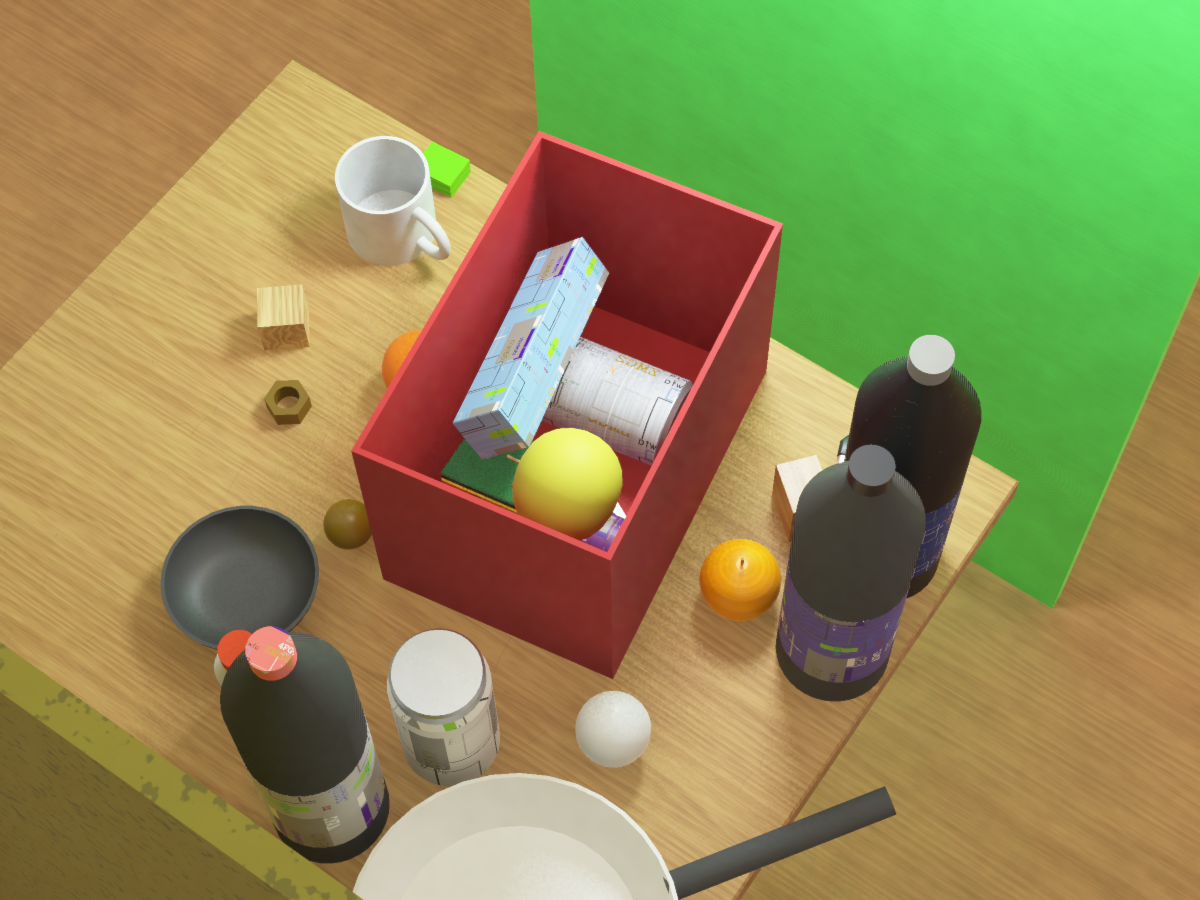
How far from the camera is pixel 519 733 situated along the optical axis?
164.6 centimetres

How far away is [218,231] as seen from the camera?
6.103 ft

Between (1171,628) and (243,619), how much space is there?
1403mm

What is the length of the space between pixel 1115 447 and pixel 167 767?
1.49m

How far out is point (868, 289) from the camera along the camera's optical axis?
2376mm

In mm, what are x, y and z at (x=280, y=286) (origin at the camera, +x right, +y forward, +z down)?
(-264, 1789, -135)

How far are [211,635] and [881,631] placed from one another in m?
0.52

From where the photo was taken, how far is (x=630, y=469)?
5.728ft

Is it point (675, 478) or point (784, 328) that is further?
point (784, 328)

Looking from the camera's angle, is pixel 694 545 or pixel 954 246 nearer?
pixel 694 545

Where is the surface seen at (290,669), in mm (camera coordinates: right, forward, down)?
(-193, 1352, 137)

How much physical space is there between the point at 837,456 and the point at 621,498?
179mm

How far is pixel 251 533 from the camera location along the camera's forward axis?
1714mm

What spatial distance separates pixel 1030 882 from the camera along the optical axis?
99.89 inches

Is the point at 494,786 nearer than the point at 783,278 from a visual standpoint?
Yes

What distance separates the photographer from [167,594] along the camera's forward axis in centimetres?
167.4

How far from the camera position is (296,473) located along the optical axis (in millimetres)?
1751
